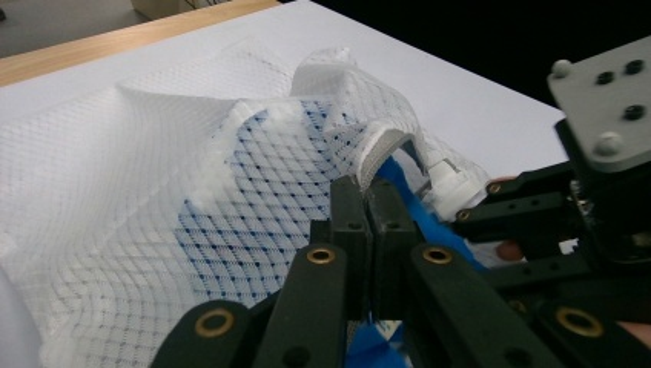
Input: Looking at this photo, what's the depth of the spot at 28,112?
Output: Approximately 26.3 centimeters.
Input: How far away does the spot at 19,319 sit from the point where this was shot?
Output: Approximately 16.4 centimeters.
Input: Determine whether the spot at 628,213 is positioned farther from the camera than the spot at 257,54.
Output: No.
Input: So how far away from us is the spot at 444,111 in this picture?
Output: Approximately 32.0 centimeters.
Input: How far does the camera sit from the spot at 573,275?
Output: Approximately 10.5 centimeters.
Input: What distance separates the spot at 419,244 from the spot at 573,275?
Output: Approximately 6.6 centimeters.
